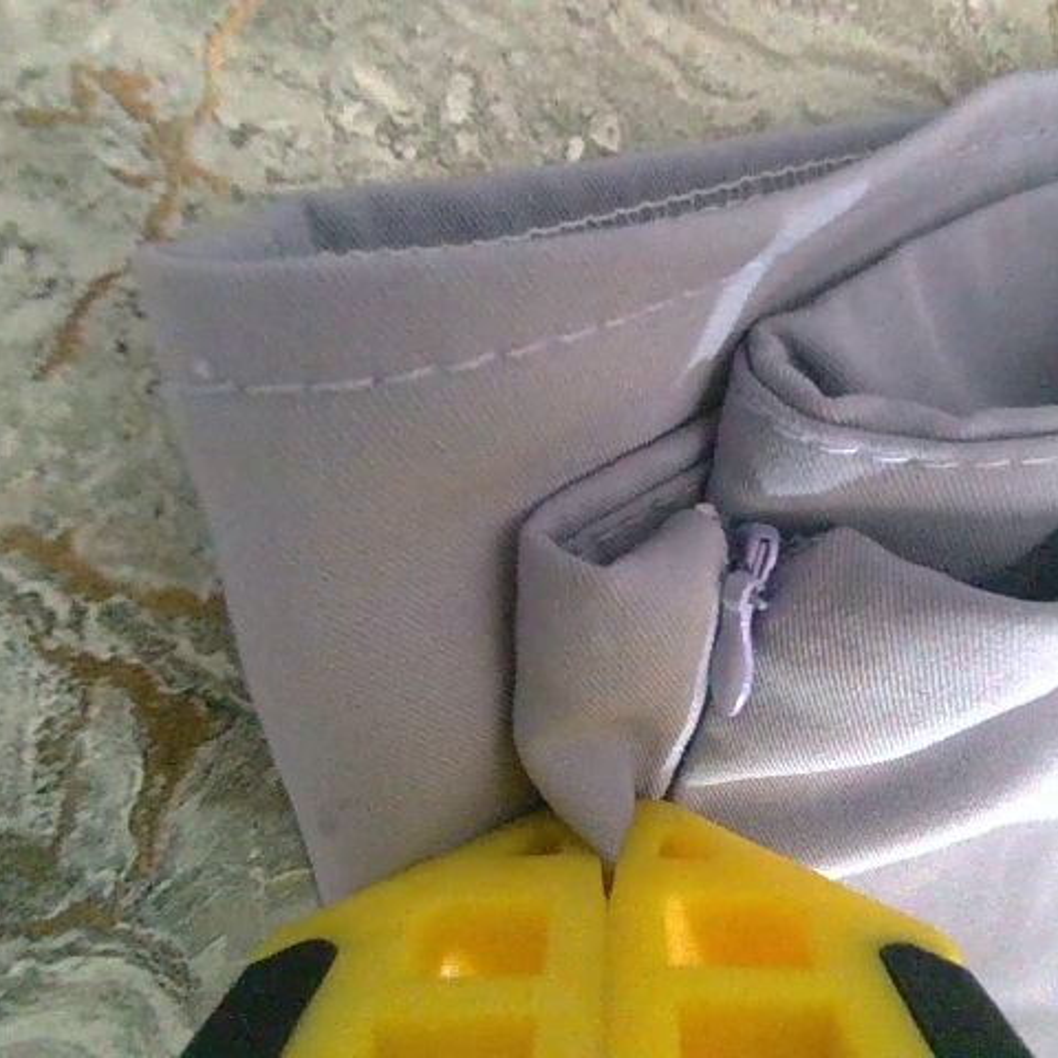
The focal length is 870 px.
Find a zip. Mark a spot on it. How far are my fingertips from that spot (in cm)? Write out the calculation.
Where the fingertips would meet: pixel (604, 855), depth ~ 9.3 cm
Zip: pixel (746, 583), depth ~ 7.0 cm
Forward = object depth - fingertip depth = 7.0 - 9.3 = -2.3 cm
Right of the fingertips ~ 1.1 cm
Down from the fingertips ~ -3.1 cm
Distance = sqrt(forward**2 + right**2 + down**2) = sqrt((-2.3)**2 + 1.1**2 + (-3.1)**2) = 4.0 cm
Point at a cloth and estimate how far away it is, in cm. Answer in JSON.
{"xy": [966, 347], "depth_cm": 8.3}
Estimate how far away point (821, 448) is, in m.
0.07
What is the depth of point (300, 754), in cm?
6.8
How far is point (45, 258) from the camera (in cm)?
5.7
